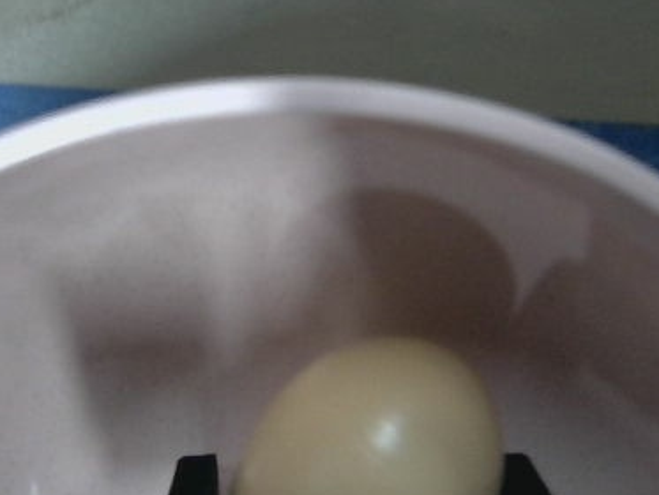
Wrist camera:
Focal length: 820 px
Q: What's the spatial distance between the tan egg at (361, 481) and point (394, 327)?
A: 3.4cm
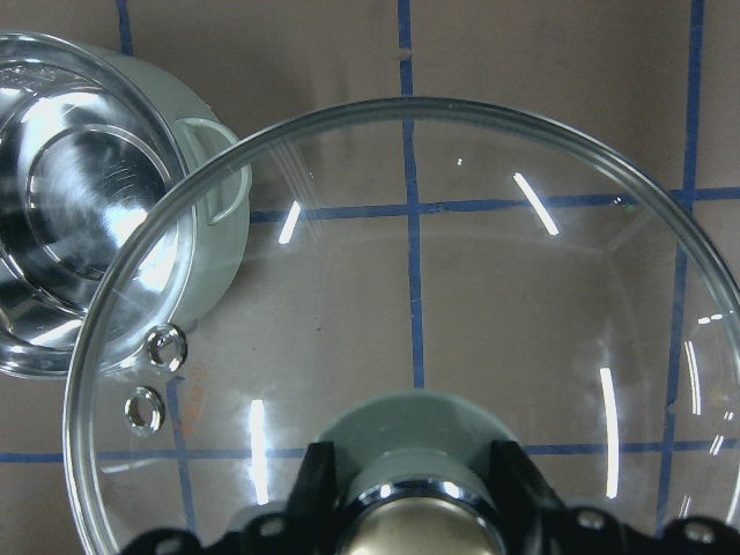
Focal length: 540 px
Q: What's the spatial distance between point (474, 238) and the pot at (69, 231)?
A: 35.4cm
